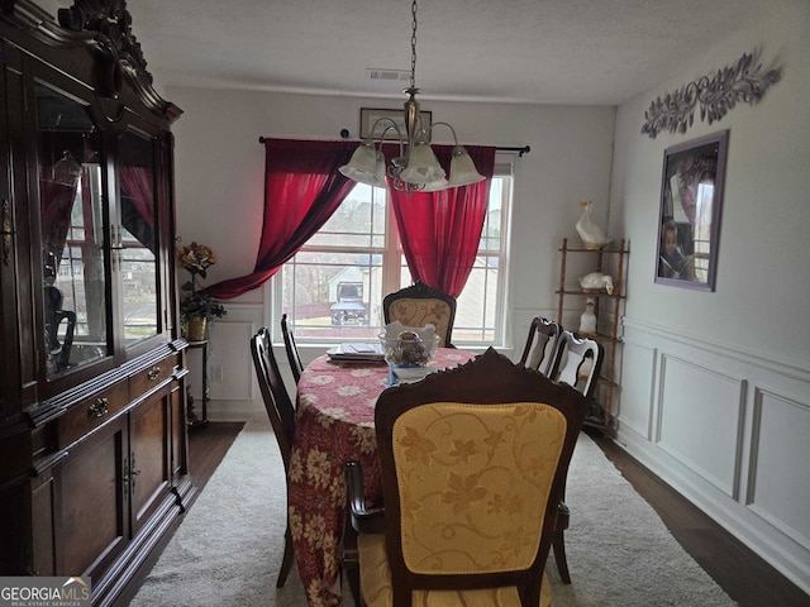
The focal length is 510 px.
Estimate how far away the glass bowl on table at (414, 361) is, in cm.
219.1
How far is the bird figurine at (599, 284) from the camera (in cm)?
377.1
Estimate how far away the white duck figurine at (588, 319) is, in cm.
380.5
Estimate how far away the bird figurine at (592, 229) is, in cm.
375.0
